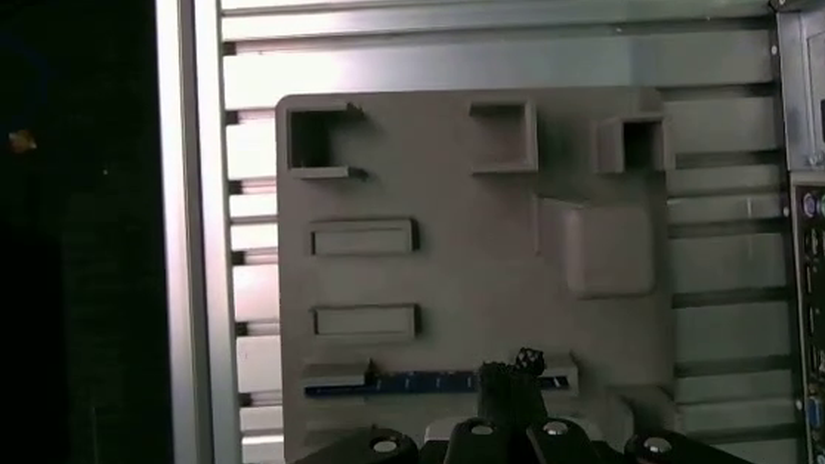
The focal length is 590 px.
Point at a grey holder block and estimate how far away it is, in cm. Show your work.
Position in the image: (599, 243)
Endpoints: (597, 206), (597, 297)
Size in pixels = 297 - 206 = 91 px
Actual size ≈ 2.9 cm
Depth = focal length · actual size / size in pixels = 590 · 2.9 / 91 = 18.8 cm
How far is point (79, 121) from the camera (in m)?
1.127
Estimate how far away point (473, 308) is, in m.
0.324
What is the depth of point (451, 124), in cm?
32.6
